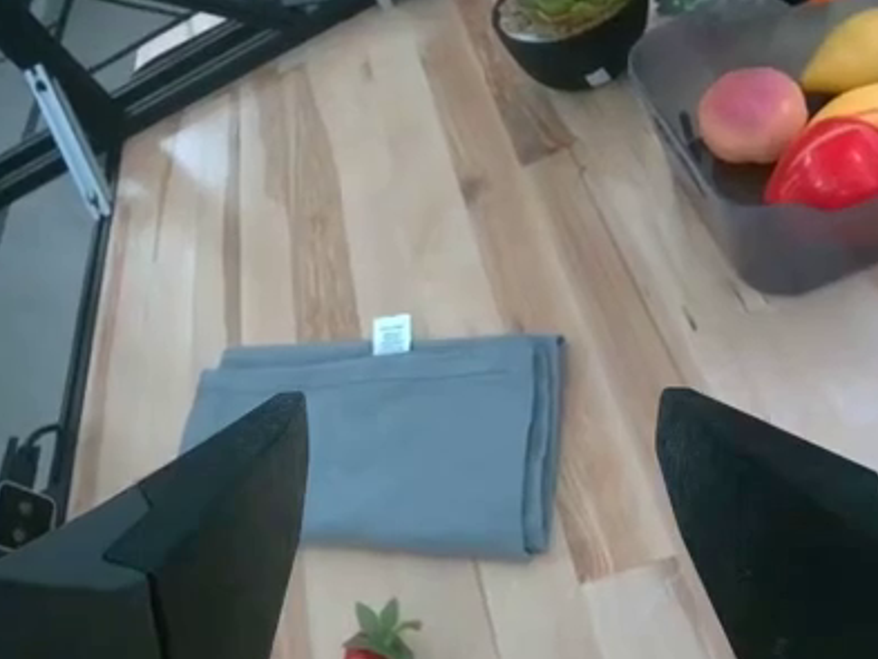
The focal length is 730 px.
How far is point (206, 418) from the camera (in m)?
0.460
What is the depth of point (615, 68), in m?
0.469
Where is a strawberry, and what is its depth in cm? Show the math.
Position in the image: (376, 648)
Edges: (347, 642), (409, 648)
Apparent size = √((409 − 347)² + (648 − 642)²) = 62 px
Physical size ≈ 2.8 cm
Distance from the camera = focal length × physical size ÷ apparent size = 730 × 2.8 ÷ 62 = 33.0 cm
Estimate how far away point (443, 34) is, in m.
0.604
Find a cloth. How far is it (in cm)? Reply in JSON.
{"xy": [436, 418], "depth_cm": 38.6}
